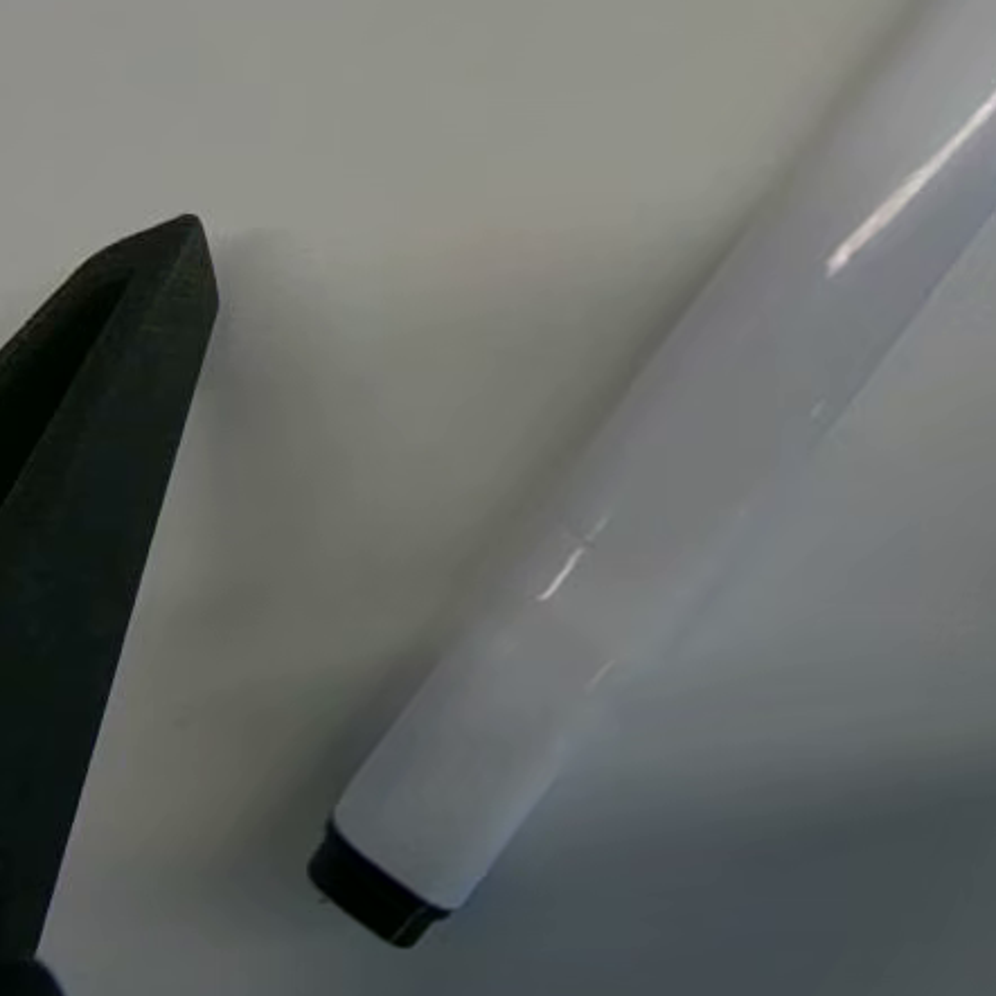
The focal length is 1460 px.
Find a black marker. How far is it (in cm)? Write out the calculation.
Pixel: (900, 203)
Edge pixels: (820, 143), (964, 251)
Span in the image = sqrt((964 - 820)^2 + (251 - 143)^2) = 180 px
Physical span ≈ 1.5 cm
Distance from the camera = focal length * physical span / span in the image = 1460 * 1.5 / 180 = 12.2 cm
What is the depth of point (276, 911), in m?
0.13
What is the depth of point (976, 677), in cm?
12.7
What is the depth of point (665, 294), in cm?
13.0
